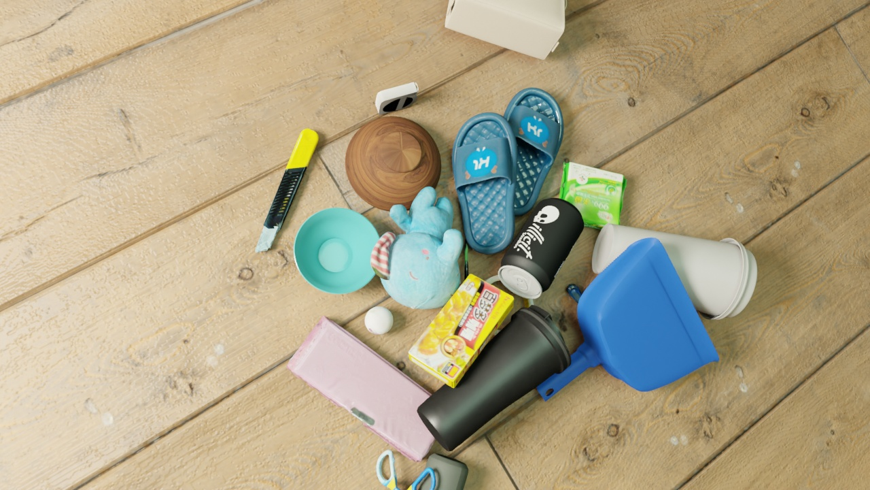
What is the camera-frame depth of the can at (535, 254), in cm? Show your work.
Edges: (567, 201), (512, 293)
Physical size across the view ≈ 16.0 cm
Size in the image = √((567 - 512)² + (293 - 201)²) = 107 px
Focal length ≈ 620 px
Distance = focal length × physical size / size in the image = 620 × 16.0 / 107 = 92.7 cm
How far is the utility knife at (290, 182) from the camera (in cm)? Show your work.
Edges: (312, 130), (260, 252)
Physical size across the view ≈ 19.1 cm
Size in the image = √((312 - 260)² + (252 - 130)²) = 133 px
Distance = focal length × physical size / size in the image = 620 × 19.1 / 133 = 89.0 cm
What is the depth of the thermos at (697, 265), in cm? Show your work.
Edges: (599, 232), (753, 292)
Physical size across the view ≈ 26.0 cm
Size in the image = √((753 - 599)² + (292 - 232)²) = 165 px
Distance = focal length × physical size / size in the image = 620 × 26.0 / 165 = 97.7 cm
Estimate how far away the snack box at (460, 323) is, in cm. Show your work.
Edges: (496, 286), (429, 373)
Physical size across the view ≈ 15.0 cm
Size in the image = √((496 - 429)² + (373 - 286)²) = 110 px
Distance = focal length × physical size / size in the image = 620 × 15.0 / 110 = 84.5 cm
